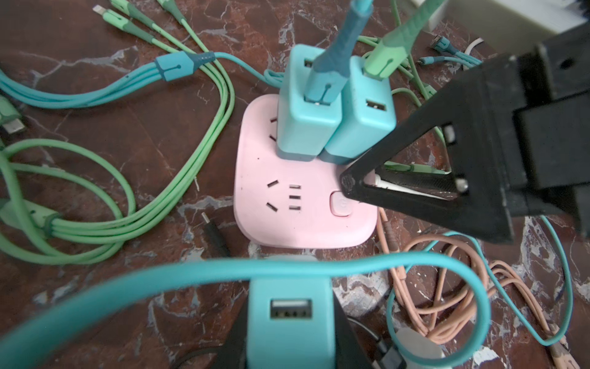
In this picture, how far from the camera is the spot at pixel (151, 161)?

140 millimeters

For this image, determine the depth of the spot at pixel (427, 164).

210 millimeters

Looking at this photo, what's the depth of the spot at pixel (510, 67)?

73 millimeters

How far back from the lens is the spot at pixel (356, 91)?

102 millimeters

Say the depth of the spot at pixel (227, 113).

159 millimeters

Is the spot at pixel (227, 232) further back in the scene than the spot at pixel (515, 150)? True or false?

true

